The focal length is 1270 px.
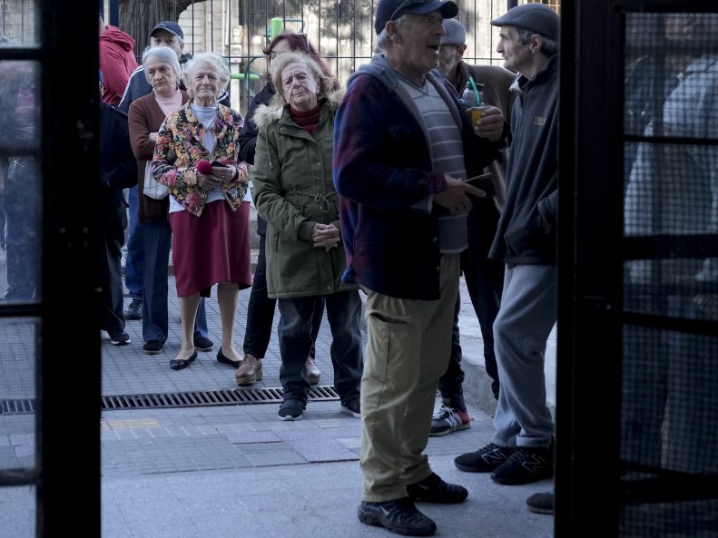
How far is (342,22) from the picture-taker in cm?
1348

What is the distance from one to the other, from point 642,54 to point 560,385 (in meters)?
0.83

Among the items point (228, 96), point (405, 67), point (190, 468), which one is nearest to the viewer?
point (405, 67)

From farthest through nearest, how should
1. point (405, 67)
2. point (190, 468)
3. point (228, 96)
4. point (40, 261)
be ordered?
point (228, 96)
point (190, 468)
point (405, 67)
point (40, 261)

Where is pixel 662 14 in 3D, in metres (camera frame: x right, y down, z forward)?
(0.70, -0.59, 2.93)

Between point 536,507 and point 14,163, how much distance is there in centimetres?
277

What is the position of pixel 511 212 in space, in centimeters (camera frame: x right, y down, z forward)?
(61, -22, 507)

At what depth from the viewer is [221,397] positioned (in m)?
7.12

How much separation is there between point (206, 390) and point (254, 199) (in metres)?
1.32

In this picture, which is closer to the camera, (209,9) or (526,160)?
(526,160)

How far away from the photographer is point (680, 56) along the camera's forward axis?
2.95 metres

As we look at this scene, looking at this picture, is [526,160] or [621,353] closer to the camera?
[621,353]

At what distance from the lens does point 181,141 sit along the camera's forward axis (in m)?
7.55

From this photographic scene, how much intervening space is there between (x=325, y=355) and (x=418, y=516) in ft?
12.3

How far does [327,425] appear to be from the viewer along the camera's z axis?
252 inches

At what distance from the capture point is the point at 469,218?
6.00m

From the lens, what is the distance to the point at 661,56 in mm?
2960

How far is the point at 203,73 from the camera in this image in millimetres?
7602

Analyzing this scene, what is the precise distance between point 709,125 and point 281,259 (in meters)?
3.74

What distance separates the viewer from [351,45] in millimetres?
12873

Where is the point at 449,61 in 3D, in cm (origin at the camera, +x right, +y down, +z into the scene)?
(45, -103, 629)

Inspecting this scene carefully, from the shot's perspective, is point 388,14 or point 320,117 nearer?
point 388,14

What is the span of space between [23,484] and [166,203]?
5.33 metres
